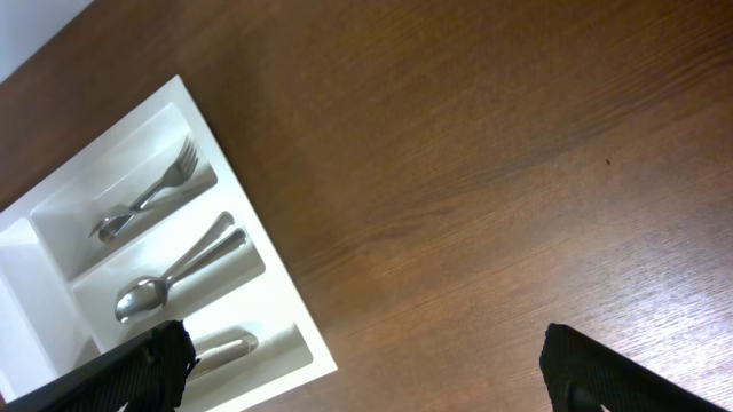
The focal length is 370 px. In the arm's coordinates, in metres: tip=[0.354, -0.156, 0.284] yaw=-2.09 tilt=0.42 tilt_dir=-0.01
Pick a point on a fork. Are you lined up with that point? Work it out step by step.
Fork: pixel (179, 172)
Spot straight below the gripper: (425, 221)
Gap right in the image ≈ -0.282 m
Gap up in the image ≈ 0.048 m
Image right, in the arm's axes = (cos(yaw), sin(yaw)) = (cos(-2.09), sin(-2.09)) = (-0.496, -0.868)
Image up, in the arm's axes = (-sin(yaw), cos(yaw)) = (0.868, -0.496)
Move = gap right × image right + gap up × image up = -0.282 × (-0.496, -0.868) + 0.048 × (0.868, -0.496) = (0.182, 0.221) m
New position = tip + move = (0.354, -0.156) + (0.182, 0.221) = (0.536, 0.065) m
Length of the move = √(0.182² + 0.221²) = 0.286 m
Lined up (within 0.02 m)? 0.286 ≥ 0.02, so no
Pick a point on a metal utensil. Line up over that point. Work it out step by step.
Metal utensil: pixel (143, 299)
Spot straight below the gripper: (425, 221)
Gap right in the image ≈ -0.328 m
Gap up in the image ≈ -0.102 m
Image right, in the arm's axes = (cos(yaw), sin(yaw)) = (cos(-2.09), sin(-2.09)) = (-0.496, -0.868)
Image up, in the arm's axes = (-sin(yaw), cos(yaw)) = (0.868, -0.496)
Move = gap right × image right + gap up × image up = -0.328 × (-0.496, -0.868) + (-0.102) × (0.868, -0.496) = (0.074, 0.335) m
New position = tip + move = (0.354, -0.156) + (0.074, 0.335) = (0.428, 0.179) m
Length of the move = √(0.074² + 0.335²) = 0.343 m
Lined up to begin with (within 0.02 m)? 0.343 ≥ 0.02, so no
